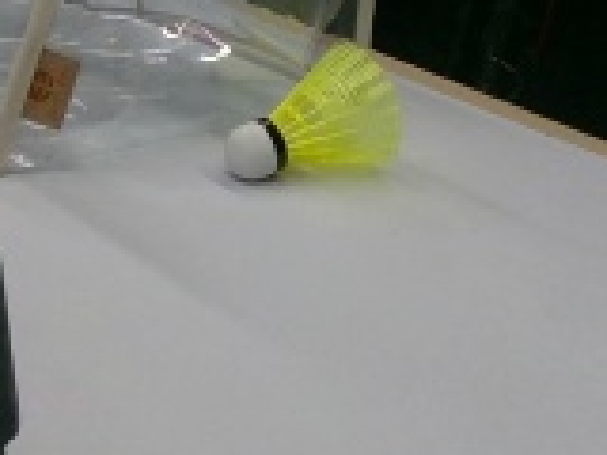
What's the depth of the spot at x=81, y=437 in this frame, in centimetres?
About 23 cm.
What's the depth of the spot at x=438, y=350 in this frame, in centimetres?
About 29 cm.
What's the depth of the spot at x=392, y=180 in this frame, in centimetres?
About 42 cm.
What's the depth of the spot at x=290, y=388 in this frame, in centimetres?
About 26 cm.
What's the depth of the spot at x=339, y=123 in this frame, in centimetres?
About 39 cm.
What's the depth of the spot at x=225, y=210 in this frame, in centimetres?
About 36 cm.
